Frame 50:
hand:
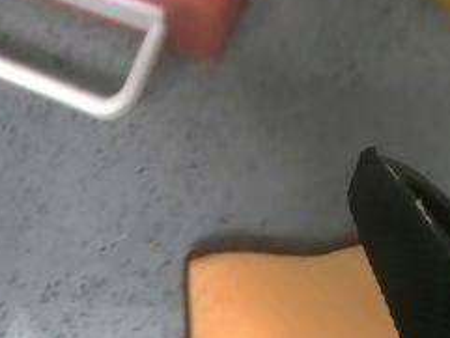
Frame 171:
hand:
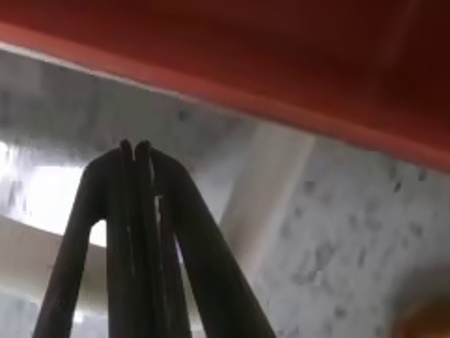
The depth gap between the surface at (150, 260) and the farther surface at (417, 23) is 1.8 inches.
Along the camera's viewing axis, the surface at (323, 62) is 5.5 inches out.
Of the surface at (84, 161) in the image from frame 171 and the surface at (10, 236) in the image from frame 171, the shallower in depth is the surface at (10, 236) in the image from frame 171.
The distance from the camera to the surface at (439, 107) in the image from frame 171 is 5.0 inches.
